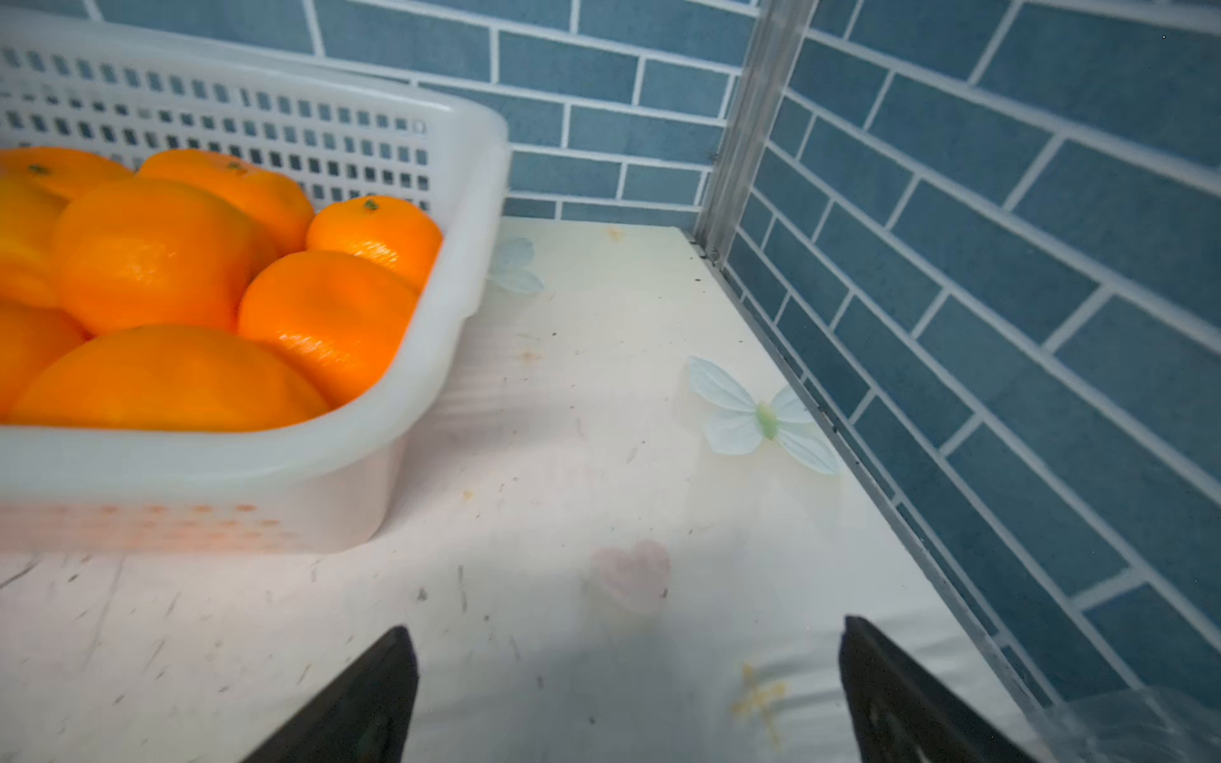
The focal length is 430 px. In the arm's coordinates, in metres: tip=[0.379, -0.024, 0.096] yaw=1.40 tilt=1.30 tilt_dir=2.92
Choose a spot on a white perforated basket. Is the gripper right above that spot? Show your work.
White perforated basket: pixel (112, 91)
Going straight down, the gripper lands at: (573, 733)
Error right in the picture ≈ -0.292 m
Error up in the picture ≈ 0.249 m
Picture right, in the arm's axes = (cos(yaw), sin(yaw)) = (cos(1.40), sin(1.40)) = (0.170, 0.985)
Picture up, in the arm's axes = (-sin(yaw), cos(yaw)) = (-0.985, 0.170)
Move = error right × picture right + error up × picture up = -0.292 × (0.170, 0.985) + 0.249 × (-0.985, 0.170) = (-0.295, -0.245) m
Target = tip + move = (0.379, -0.024) + (-0.295, -0.245) = (0.084, -0.269) m
Distance to move = √((-0.295)² + (-0.245)²) = 0.383 m
Lined up (within 0.02 m)? 0.383 ≥ 0.02, so no
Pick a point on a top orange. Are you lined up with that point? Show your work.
Top orange: pixel (379, 229)
Going straight down, the gripper lands at: (573, 733)
Error right in the picture ≈ -0.128 m
Error up in the picture ≈ 0.191 m
Picture right, in the arm's axes = (cos(yaw), sin(yaw)) = (cos(1.40), sin(1.40)) = (0.170, 0.985)
Picture up, in the arm's axes = (-sin(yaw), cos(yaw)) = (-0.985, 0.170)
Move = error right × picture right + error up × picture up = -0.128 × (0.170, 0.985) + 0.191 × (-0.985, 0.170) = (-0.210, -0.094) m
Target = tip + move = (0.379, -0.024) + (-0.210, -0.094) = (0.169, -0.118) m
Distance to move = √((-0.210)² + (-0.094)²) = 0.230 m
Lined up (within 0.02 m)? 0.230 ≥ 0.02, so no
